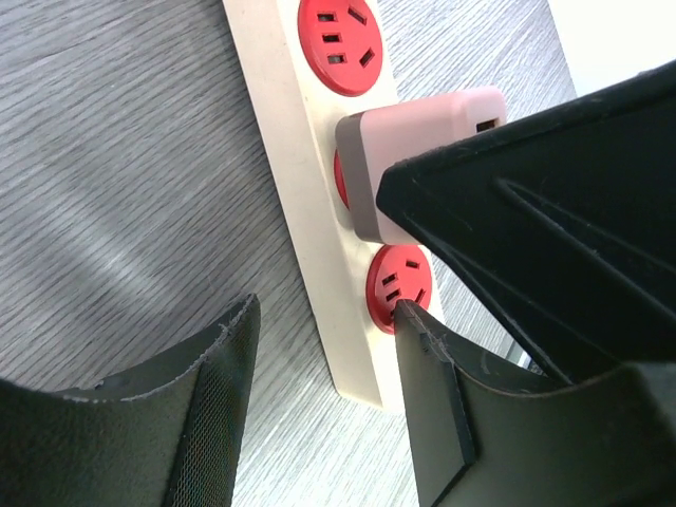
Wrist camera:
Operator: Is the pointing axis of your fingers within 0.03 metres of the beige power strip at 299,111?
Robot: no
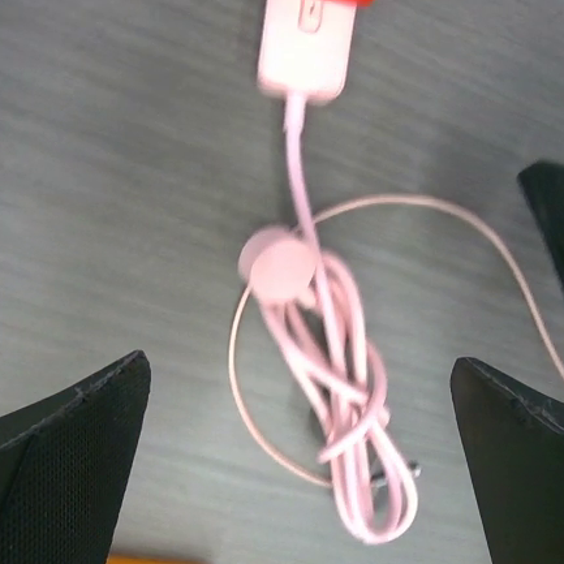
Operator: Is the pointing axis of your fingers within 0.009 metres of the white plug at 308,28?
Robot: no
